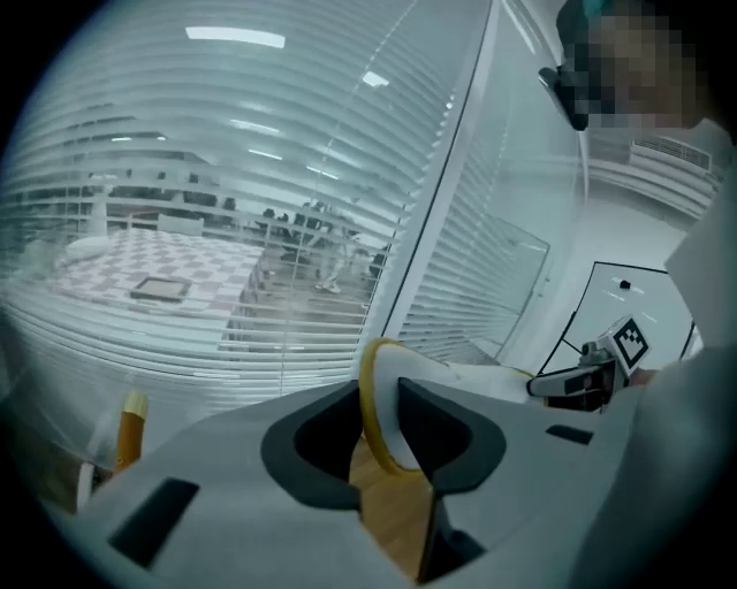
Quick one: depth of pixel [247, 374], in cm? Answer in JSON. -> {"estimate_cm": 26.5}
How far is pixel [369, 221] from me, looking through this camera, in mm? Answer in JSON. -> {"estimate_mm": 248}
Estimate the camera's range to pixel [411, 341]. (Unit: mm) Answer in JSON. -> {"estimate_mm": 416}
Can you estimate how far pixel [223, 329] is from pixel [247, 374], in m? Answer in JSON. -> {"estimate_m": 0.106}
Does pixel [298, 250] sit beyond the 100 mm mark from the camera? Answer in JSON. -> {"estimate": true}
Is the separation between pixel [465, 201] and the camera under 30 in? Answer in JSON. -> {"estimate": true}
